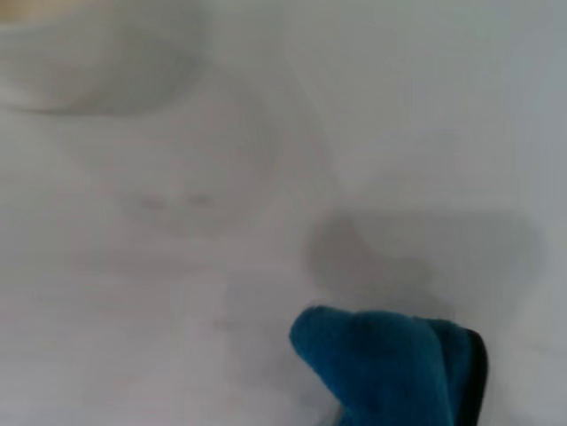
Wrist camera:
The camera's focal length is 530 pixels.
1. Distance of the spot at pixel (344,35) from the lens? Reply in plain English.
I'd say 20.8 cm.
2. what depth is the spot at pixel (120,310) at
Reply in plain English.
The depth is 20.6 cm.
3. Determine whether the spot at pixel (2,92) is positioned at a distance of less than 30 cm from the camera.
Yes.
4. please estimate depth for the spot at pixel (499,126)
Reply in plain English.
Roughly 21.9 cm.
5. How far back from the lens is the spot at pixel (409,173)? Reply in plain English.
21.7 cm from the camera.
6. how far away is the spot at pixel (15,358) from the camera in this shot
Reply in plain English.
The camera is 20.2 cm from the spot at pixel (15,358).
